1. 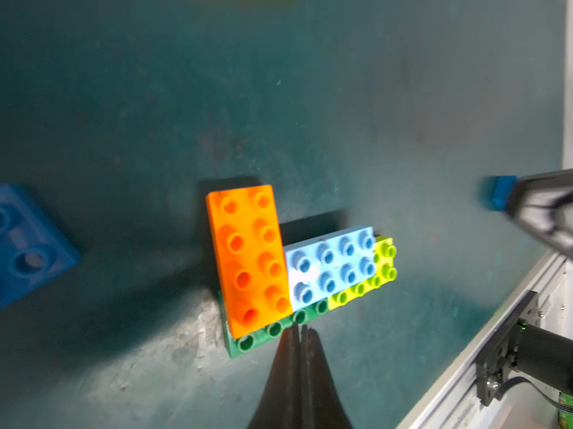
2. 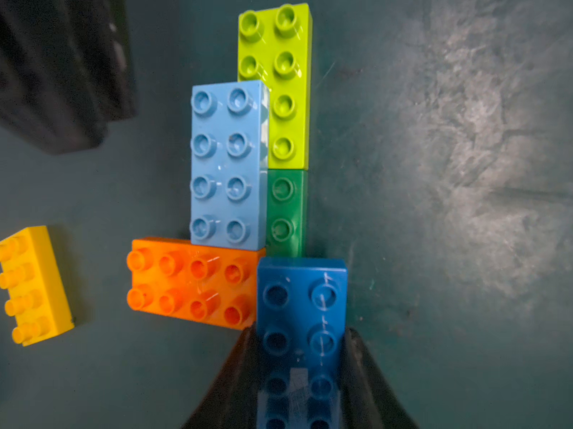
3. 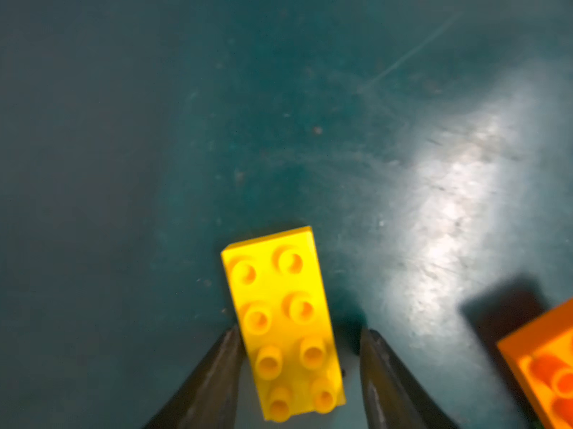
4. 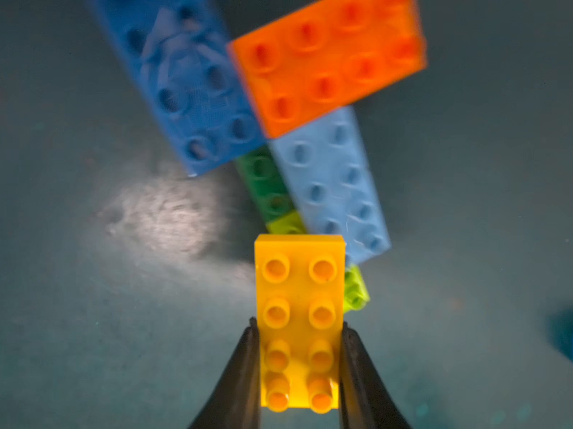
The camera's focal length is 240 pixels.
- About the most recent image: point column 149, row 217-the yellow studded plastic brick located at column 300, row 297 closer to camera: the yellow studded plastic brick located at column 300, row 297
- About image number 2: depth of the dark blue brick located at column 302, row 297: 7.7 centimetres
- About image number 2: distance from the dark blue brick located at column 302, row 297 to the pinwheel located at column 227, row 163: 5.3 centimetres
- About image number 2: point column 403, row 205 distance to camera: 9.9 centimetres
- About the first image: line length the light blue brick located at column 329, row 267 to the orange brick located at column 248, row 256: 4.8 centimetres
